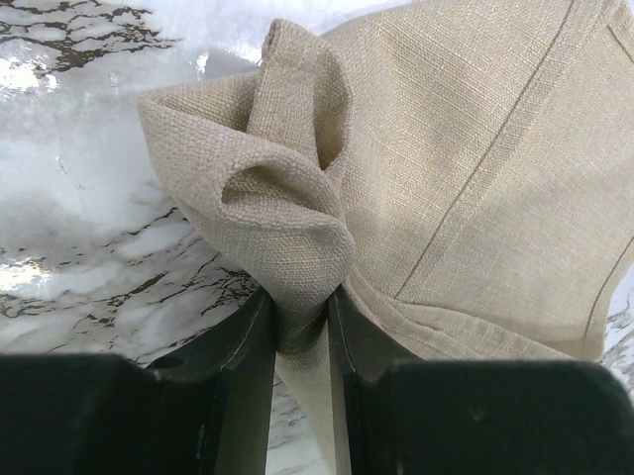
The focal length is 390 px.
Query: Along the approach axis only, how far from the fingertips to the coarse-woven beige napkin @ (430, 155)? Measure in centimeters. Round it.
Result: 5
Query: Is my end effector aligned on the coarse-woven beige napkin @ (430, 155) inside 3 cm?
Result: no
